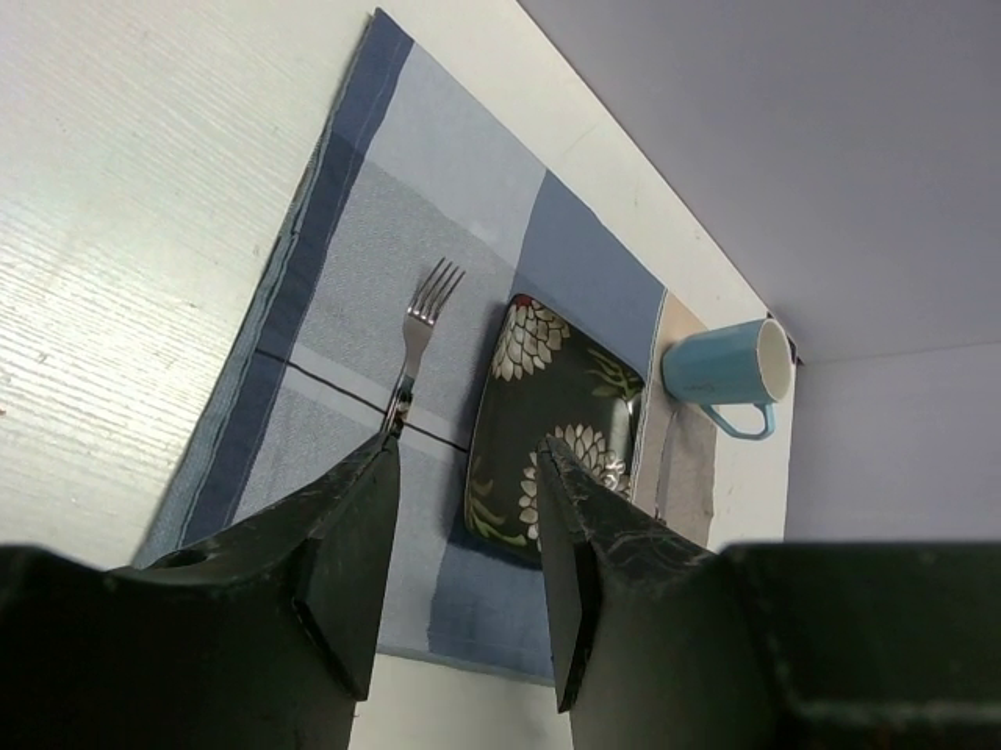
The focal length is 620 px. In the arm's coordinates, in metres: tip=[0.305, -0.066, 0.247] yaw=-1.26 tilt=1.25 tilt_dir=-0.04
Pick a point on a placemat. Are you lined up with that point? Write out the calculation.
Placemat: pixel (415, 178)
Going straight down, the gripper lands at: (151, 479)
Error right in the image ≈ 0.146 m
Error up in the image ≈ 0.223 m
Image right, in the arm's axes = (cos(yaw), sin(yaw)) = (cos(-1.26), sin(-1.26)) = (0.306, -0.952)
Image up, in the arm's axes = (-sin(yaw), cos(yaw)) = (0.952, 0.306)
Move = error right × image right + error up × image up = 0.146 × (0.306, -0.952) + 0.223 × (0.952, 0.306) = (0.257, -0.071) m
New position = tip + move = (0.305, -0.066) + (0.257, -0.071) = (0.562, -0.137) m
Length of the move = √(0.257² + (-0.071)²) = 0.267 m
Lined up (within 0.02 m)? 0.267 ≥ 0.02, so no
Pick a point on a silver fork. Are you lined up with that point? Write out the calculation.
Silver fork: pixel (440, 285)
Going straight down, the gripper lands at: (151, 479)
Error right in the image ≈ 0.174 m
Error up in the image ≈ 0.149 m
Image right, in the arm's axes = (cos(yaw), sin(yaw)) = (cos(-1.26), sin(-1.26)) = (0.306, -0.952)
Image up, in the arm's axes = (-sin(yaw), cos(yaw)) = (0.952, 0.306)
Move = error right × image right + error up × image up = 0.174 × (0.306, -0.952) + 0.149 × (0.952, 0.306) = (0.195, -0.120) m
New position = tip + move = (0.305, -0.066) + (0.195, -0.120) = (0.500, -0.186) m
Length of the move = √(0.195² + (-0.120)²) = 0.229 m
Lined up (within 0.02 m)? 0.229 ≥ 0.02, so no
